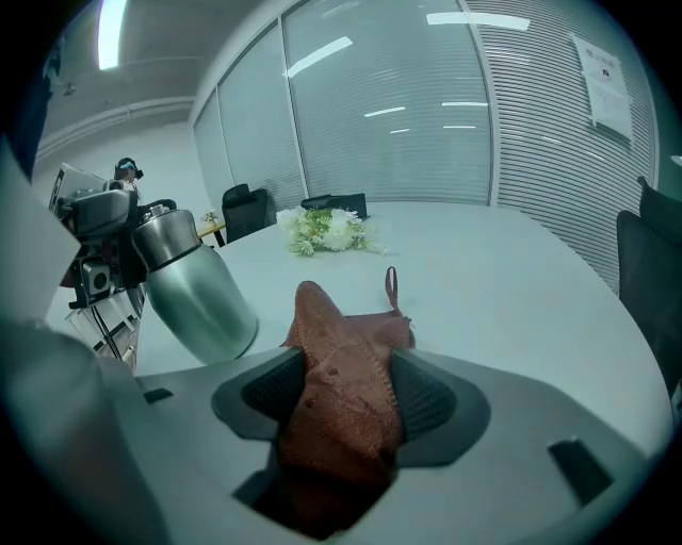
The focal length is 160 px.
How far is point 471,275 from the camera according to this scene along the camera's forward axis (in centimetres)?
17.9

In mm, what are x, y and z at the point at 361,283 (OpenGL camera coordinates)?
(21, -17, -203)

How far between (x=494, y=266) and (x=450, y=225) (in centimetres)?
20.9

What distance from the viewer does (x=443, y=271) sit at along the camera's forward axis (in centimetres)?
19.5

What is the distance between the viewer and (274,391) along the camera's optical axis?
0.063 m

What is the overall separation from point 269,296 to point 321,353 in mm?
150

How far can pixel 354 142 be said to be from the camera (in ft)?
2.417

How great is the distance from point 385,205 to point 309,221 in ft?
1.708

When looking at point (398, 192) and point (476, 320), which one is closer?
point (476, 320)

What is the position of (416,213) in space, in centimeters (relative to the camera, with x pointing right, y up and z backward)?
(23.7, 18.9, -49.6)

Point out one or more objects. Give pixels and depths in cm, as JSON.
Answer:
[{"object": "cloth", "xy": [346, 366], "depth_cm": 8.0}]

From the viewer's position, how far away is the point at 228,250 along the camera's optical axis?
17.80 inches

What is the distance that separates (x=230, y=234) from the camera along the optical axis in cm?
129.0

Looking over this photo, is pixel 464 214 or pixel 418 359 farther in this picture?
pixel 464 214

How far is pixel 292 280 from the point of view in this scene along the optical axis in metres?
0.237

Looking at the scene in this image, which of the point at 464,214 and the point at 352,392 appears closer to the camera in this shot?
the point at 352,392

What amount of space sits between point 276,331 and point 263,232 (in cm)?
53.5

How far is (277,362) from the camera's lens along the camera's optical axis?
0.070 metres
